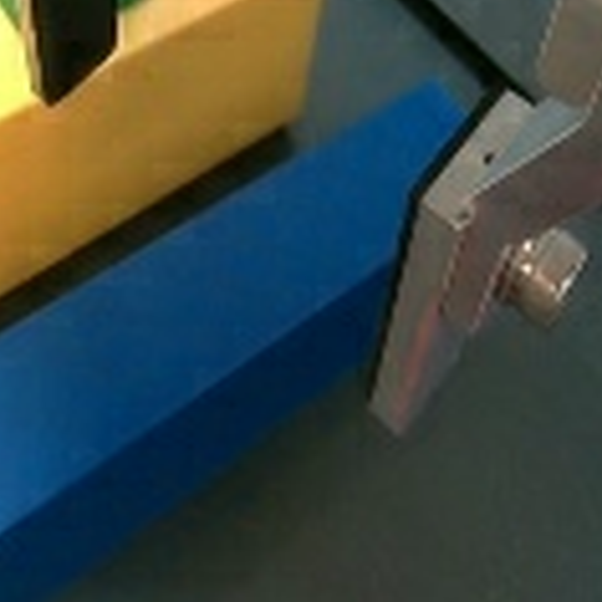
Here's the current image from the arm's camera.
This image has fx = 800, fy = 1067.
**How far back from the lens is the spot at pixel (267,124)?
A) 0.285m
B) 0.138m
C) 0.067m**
A

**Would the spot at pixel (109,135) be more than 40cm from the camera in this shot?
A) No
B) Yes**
A

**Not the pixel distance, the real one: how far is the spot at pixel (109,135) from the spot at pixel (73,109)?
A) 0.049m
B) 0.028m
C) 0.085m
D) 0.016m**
D

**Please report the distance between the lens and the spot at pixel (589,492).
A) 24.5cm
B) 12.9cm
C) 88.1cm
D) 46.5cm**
A

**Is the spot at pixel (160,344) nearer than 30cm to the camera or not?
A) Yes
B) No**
A

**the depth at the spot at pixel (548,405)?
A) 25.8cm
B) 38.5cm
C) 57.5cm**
A

